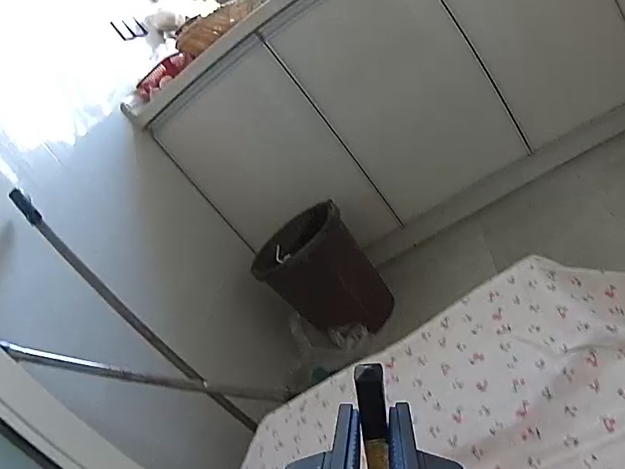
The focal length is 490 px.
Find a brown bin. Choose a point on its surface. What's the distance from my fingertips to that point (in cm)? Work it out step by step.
Where the fingertips would meet: pixel (378, 436), depth: about 12.9 cm
Brown bin: pixel (314, 266), depth: about 107.2 cm
Ahead = object depth - fingertip depth = 107.2 - 12.9 = 94.3 cm
Right of the fingertips: about -13.3 cm
Down from the fingertips: about -11.4 cm
Total distance = sqrt(ahead^2 + right^2 + down^2) = sqrt(94.3^2 + (-13.3)^2 + (-11.4)^2) = 95.9 cm
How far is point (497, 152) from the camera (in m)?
1.203
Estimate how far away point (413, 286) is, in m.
1.261
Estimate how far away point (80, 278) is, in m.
0.783
